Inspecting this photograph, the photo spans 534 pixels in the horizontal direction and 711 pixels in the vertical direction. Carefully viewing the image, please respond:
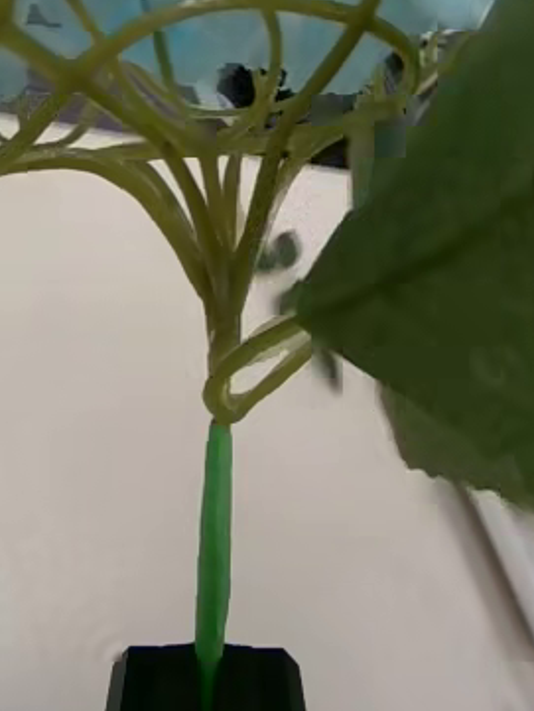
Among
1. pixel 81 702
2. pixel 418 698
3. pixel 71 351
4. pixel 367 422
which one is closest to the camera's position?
pixel 81 702

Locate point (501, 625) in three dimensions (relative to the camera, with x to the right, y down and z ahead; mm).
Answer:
(211, 243, 739)

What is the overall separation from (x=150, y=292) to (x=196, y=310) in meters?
0.04

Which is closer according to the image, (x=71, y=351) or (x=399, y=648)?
(x=71, y=351)

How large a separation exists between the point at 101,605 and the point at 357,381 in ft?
1.21

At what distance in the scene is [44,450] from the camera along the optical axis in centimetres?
45.4

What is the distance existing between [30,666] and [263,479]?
0.762 ft

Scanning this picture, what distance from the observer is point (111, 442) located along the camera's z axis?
0.49 meters

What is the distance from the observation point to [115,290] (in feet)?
1.81

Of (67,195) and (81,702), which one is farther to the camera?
(67,195)

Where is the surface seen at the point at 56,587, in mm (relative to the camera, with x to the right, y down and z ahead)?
(-115, 126, 425)

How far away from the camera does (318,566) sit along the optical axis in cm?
58.9

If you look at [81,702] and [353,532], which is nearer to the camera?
[81,702]

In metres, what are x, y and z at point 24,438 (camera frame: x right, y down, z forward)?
(-0.141, 0.048, 0.447)

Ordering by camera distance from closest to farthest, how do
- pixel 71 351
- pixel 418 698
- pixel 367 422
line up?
1. pixel 71 351
2. pixel 418 698
3. pixel 367 422

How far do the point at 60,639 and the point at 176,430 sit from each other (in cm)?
16.6

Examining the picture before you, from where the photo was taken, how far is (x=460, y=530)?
76.1 centimetres

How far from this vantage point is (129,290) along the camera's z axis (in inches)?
22.18

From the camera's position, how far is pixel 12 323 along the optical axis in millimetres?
473

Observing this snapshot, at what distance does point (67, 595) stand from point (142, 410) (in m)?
0.14

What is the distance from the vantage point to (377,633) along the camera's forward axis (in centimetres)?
60.6

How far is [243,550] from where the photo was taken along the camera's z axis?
1.770ft

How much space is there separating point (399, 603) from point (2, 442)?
35.8 cm
